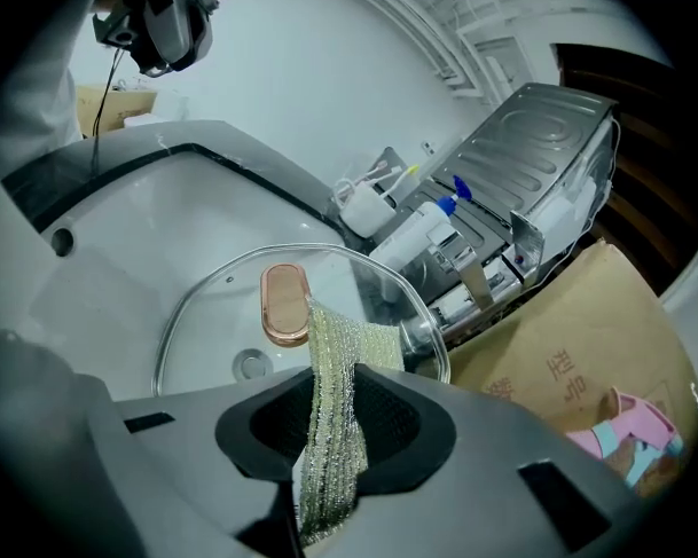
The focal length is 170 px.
- Judge whether the surface at <336, 165> lies more than 1 metre away from the camera.
1. No 2. Yes
- 2. Yes
- Order the surface at <281, 386> and the surface at <431, 203> by distance to the camera: which is closest?
1. the surface at <431, 203> 2. the surface at <281, 386>
- 2. the surface at <281, 386>
- Depth of the surface at <281, 319> from the viewer?
1. 0.23 metres 2. 0.50 metres 3. 0.10 metres 4. 0.05 metres
- 3. 0.10 metres
- From the camera, how far is the surface at <285, 268>?
1. 0.14 metres 2. 0.08 metres
- 1. 0.14 metres
- Which one is more distant from the lens: the surface at <451, 190> or the surface at <251, 232>?
1. the surface at <251, 232> 2. the surface at <451, 190>
- 2. the surface at <451, 190>
- how far between the surface at <281, 319> and the surface at <451, 190>
1. 0.18 metres 2. 0.38 metres 3. 1.58 metres 4. 0.77 metres
- 4. 0.77 metres
